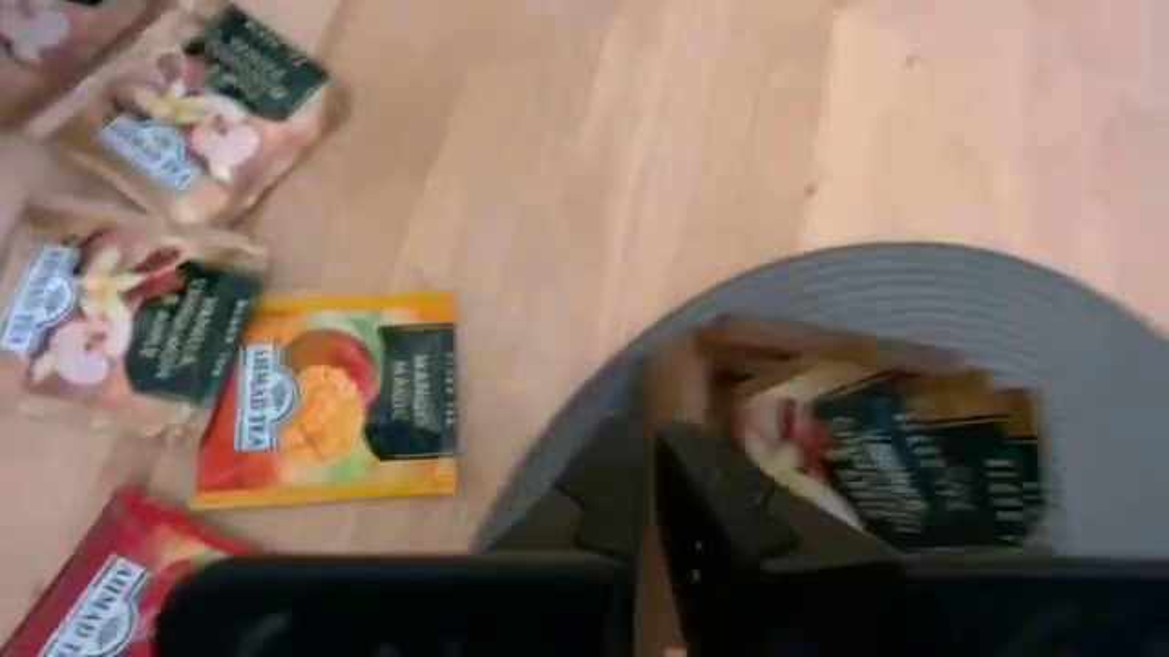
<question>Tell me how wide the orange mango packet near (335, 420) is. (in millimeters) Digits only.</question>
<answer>71</answer>
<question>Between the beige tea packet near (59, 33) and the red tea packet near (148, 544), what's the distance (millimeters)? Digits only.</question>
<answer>173</answer>
